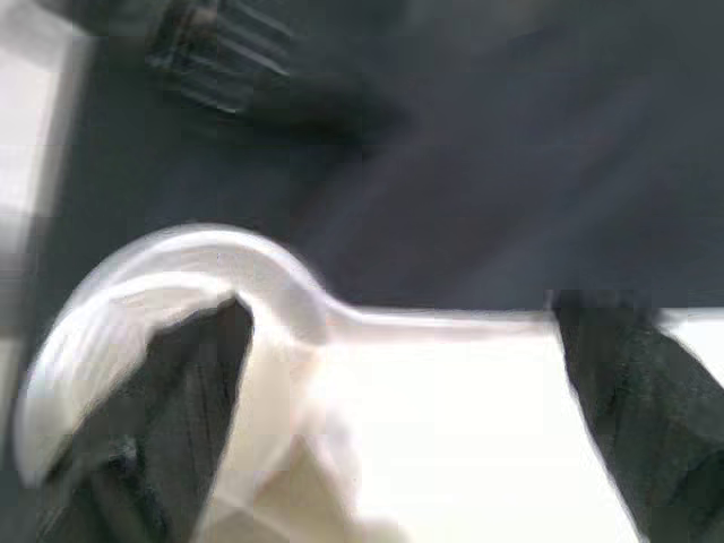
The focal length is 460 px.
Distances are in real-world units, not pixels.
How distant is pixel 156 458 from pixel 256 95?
111 mm

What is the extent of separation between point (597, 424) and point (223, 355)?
0.070 meters

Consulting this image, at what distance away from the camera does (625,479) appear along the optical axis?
0.248 ft

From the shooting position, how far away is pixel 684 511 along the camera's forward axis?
65mm

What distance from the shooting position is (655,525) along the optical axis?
69 millimetres

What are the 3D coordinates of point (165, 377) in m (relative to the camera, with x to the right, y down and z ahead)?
(-0.030, 0.017, 0.070)

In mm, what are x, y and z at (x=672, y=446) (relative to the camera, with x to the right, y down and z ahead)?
(44, 25, 65)

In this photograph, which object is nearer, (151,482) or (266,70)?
(151,482)

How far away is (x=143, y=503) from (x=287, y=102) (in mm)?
115

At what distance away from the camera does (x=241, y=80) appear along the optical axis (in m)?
0.141

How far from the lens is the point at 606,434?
0.262 ft

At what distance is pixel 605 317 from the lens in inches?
3.42

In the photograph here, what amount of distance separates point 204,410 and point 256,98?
9.9 centimetres

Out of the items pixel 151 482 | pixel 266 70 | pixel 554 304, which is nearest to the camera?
pixel 151 482

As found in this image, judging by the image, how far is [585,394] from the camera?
8.7 cm

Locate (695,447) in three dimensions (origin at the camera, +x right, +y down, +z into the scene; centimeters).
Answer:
(4.5, 2.4, 6.2)

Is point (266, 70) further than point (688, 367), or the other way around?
point (266, 70)

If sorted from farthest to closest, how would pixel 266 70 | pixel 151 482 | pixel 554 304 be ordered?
pixel 266 70, pixel 554 304, pixel 151 482

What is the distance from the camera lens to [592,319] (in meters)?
0.089

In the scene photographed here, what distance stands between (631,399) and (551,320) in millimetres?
35

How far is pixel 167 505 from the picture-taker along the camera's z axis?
0.216 ft
